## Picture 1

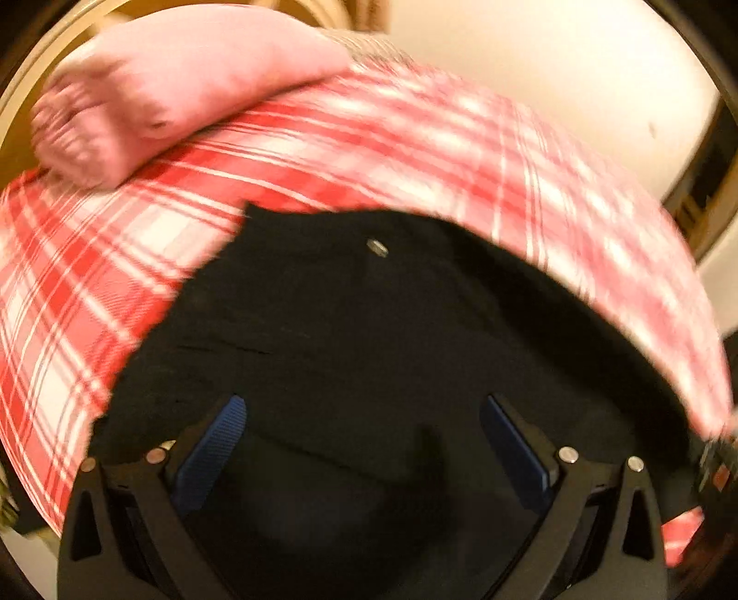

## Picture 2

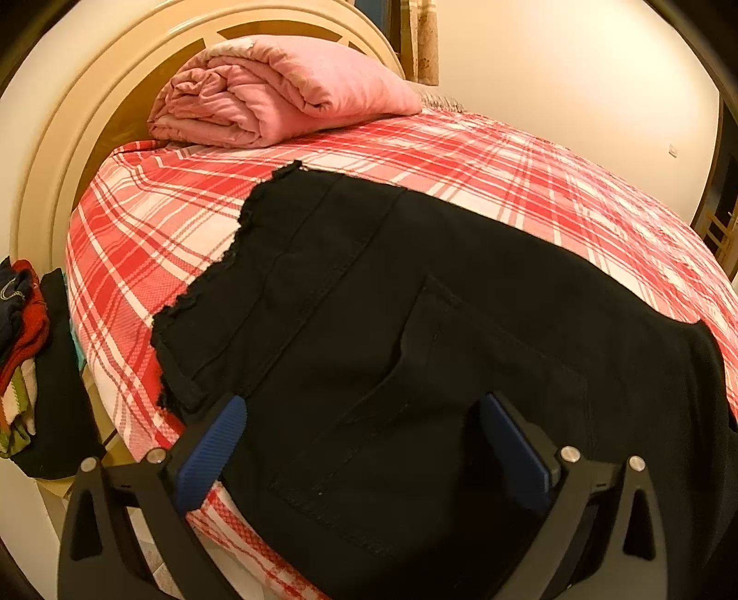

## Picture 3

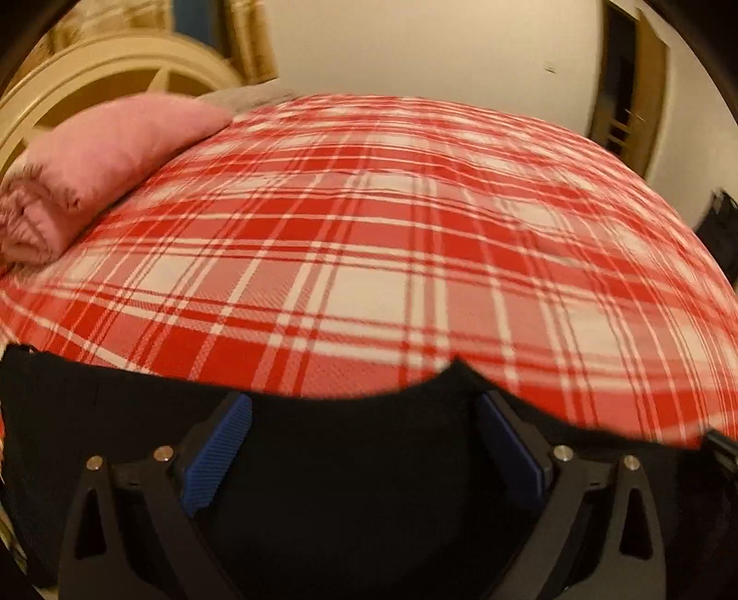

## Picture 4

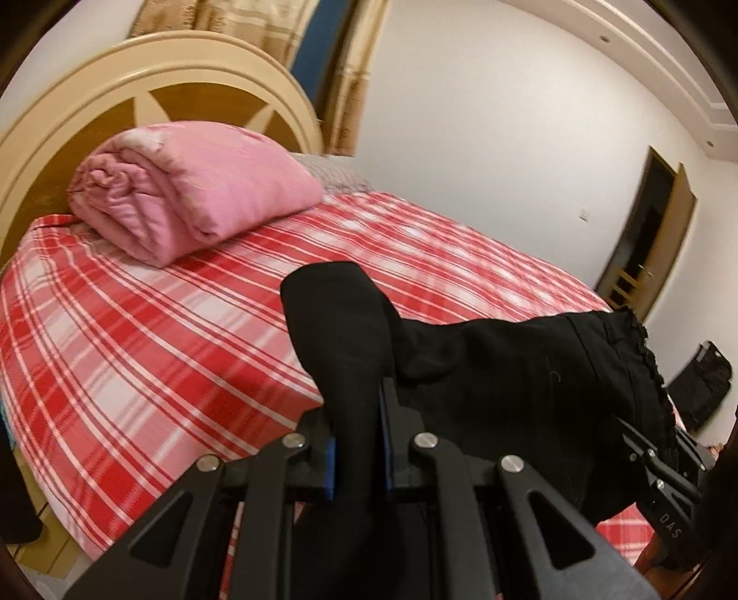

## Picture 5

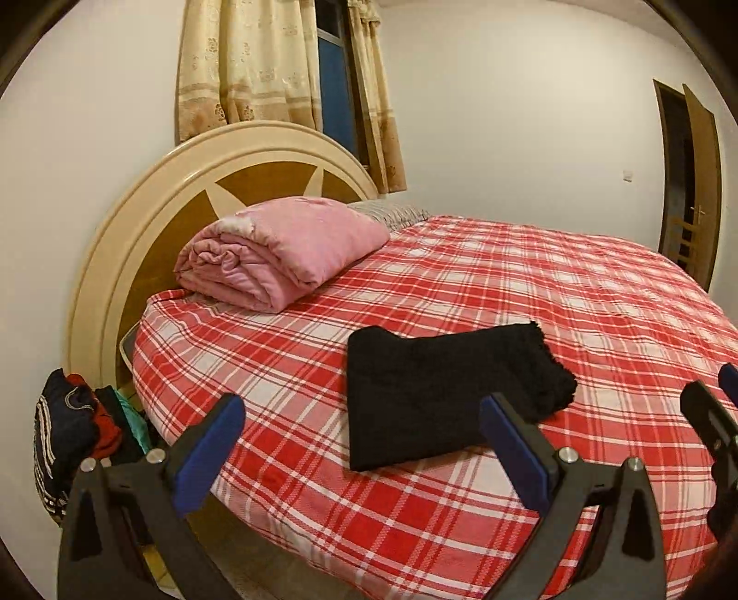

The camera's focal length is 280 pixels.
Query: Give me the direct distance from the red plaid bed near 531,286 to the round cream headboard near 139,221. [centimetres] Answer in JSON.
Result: {"answer_cm": 111.5}
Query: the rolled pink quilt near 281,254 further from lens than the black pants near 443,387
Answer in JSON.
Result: {"answer": true}
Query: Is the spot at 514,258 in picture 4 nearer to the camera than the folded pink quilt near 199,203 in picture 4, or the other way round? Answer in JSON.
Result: {"answer": "folded pink quilt near 199,203 in picture 4"}
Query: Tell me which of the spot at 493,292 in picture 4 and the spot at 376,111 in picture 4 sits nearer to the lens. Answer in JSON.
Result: {"answer": "spot at 493,292 in picture 4"}
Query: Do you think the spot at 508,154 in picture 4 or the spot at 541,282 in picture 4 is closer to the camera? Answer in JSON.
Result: {"answer": "spot at 541,282 in picture 4"}
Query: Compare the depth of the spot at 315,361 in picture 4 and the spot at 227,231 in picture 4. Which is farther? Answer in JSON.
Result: {"answer": "spot at 227,231 in picture 4"}
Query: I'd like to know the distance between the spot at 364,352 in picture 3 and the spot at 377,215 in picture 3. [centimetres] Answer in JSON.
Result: {"answer_cm": 13.8}
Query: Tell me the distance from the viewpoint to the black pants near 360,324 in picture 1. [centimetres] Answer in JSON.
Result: {"answer_cm": 15.7}
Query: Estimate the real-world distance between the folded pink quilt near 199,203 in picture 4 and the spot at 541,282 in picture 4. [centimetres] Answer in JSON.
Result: {"answer_cm": 111.6}
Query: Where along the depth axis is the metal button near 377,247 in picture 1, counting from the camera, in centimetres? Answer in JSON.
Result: {"answer_cm": 19.0}
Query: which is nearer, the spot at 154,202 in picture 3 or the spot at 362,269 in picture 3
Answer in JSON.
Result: {"answer": "spot at 362,269 in picture 3"}
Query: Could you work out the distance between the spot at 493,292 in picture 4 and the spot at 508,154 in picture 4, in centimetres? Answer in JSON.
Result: {"answer_cm": 175.6}
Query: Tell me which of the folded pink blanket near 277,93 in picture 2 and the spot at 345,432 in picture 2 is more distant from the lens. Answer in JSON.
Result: {"answer": "folded pink blanket near 277,93 in picture 2"}
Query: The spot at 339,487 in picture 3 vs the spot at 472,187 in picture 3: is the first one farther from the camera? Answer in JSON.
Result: {"answer": false}
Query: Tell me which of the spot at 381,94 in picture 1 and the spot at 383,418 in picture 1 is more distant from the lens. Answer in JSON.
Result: {"answer": "spot at 381,94 in picture 1"}
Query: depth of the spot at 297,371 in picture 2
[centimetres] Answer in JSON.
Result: {"answer_cm": 10.5}
